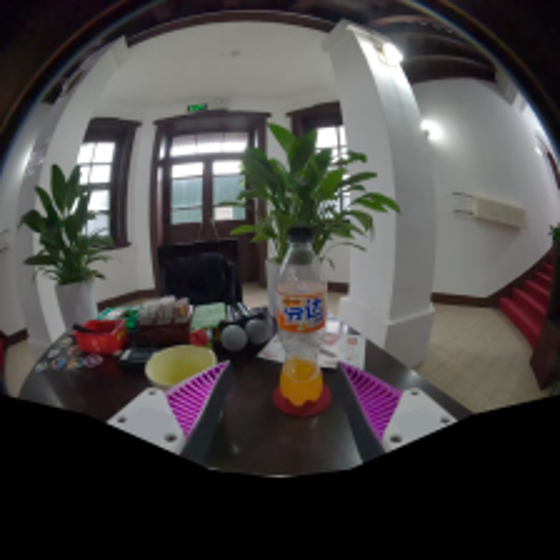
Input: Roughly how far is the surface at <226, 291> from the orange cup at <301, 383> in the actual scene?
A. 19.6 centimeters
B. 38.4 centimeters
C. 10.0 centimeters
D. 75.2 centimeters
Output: D. 75.2 centimeters
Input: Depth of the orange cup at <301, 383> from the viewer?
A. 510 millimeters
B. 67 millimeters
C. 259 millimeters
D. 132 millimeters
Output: C. 259 millimeters
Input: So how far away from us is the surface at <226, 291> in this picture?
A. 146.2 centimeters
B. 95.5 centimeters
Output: B. 95.5 centimeters
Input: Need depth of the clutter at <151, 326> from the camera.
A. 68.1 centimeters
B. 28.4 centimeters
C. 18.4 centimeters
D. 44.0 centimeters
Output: D. 44.0 centimeters
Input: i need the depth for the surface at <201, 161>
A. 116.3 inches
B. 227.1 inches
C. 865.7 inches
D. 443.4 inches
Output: A. 116.3 inches
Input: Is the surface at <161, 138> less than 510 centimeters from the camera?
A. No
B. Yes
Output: B. Yes
